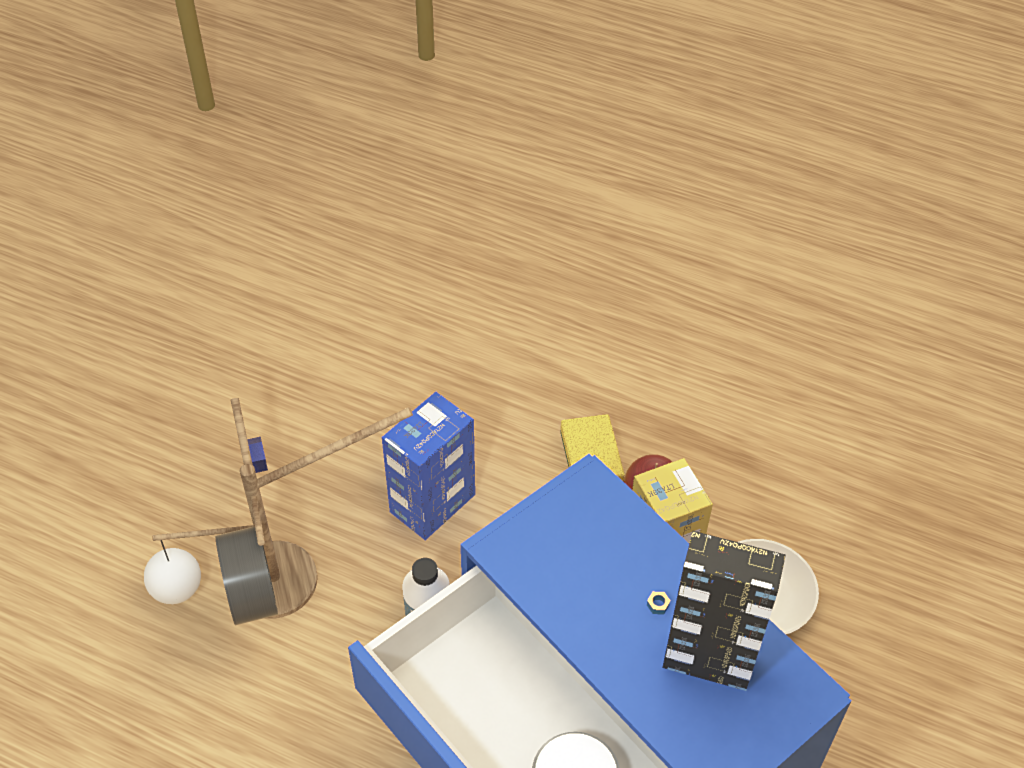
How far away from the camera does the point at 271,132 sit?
2.250 m

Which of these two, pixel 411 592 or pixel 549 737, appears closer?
pixel 549 737

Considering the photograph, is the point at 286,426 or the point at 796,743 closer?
the point at 796,743

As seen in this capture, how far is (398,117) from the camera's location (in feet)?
7.465

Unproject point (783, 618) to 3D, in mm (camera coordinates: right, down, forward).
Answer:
(333, 288, 1711)

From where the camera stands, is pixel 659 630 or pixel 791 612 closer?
pixel 659 630

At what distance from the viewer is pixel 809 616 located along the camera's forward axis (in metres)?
1.683

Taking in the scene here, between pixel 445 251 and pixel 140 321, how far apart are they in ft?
1.498

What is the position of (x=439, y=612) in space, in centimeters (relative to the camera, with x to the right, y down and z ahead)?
(-7.3, 23.2, 141.2)

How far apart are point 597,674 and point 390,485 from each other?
1.681 ft

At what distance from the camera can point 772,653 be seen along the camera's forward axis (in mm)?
1331

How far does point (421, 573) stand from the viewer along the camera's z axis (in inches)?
63.20

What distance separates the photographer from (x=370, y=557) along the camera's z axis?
176.5cm

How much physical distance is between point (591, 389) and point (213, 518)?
0.540 m

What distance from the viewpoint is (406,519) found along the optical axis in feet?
5.840

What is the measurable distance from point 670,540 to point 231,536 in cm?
48.2

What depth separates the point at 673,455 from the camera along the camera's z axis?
1866 millimetres
